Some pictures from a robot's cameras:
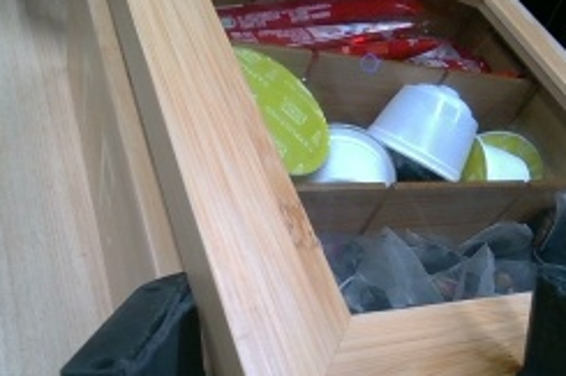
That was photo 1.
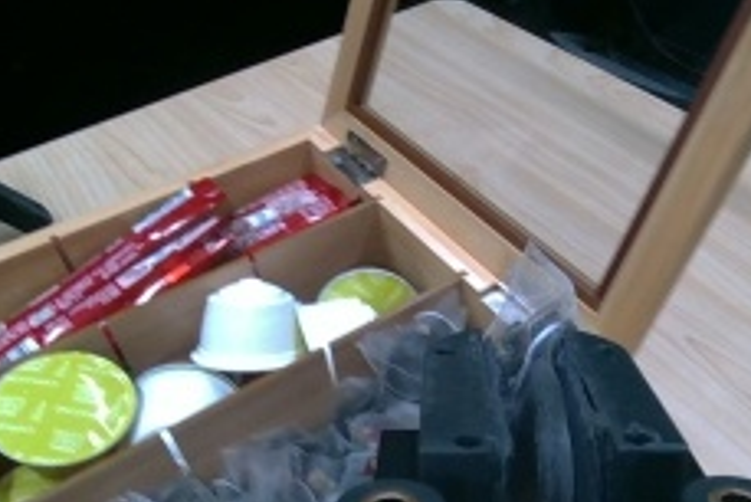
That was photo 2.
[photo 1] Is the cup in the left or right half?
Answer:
right
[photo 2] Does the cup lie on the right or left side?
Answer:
left
